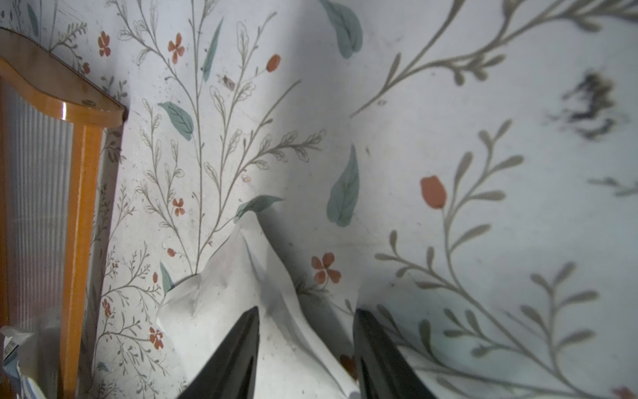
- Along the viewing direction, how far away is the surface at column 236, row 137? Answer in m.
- 0.119 meters.
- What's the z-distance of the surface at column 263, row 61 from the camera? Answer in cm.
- 10.7 centimeters.
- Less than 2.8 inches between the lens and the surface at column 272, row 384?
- No.
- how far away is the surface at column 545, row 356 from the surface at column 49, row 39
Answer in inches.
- 14.7 inches.
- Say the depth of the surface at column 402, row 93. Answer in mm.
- 82 millimeters.
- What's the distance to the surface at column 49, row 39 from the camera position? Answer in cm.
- 19.5 centimeters.
